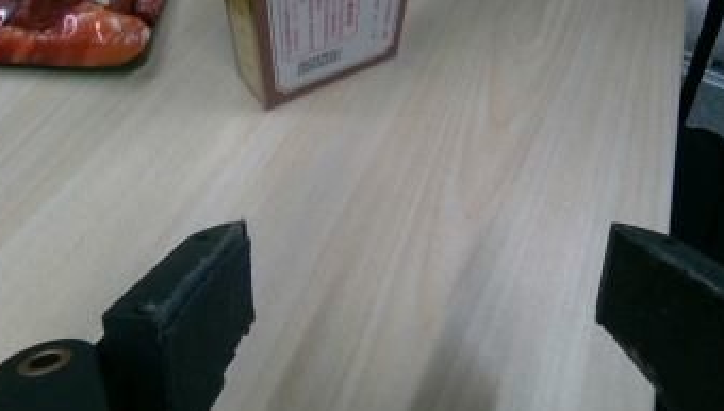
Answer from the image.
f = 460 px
The red food bag at column 43, row 11 sits 17.2 centimeters from the camera.
The 3D distance between the surface at column 37, row 288 and the small box at column 320, row 20 comes to 11.5 centimeters.
The small box at column 320, row 20 is at a depth of 15.2 centimeters.
Relative to the camera, the surface at column 399, row 154 is deeper than the surface at column 37, row 288 by 3.3 centimeters.
Seen from the camera, the bare wooden counter at column 446, row 177 lies at a depth of 16.0 centimeters.
The real-world distance between the red food bag at column 43, row 11 and the bare wooden counter at column 446, row 177 is approximately 15.5 centimeters.
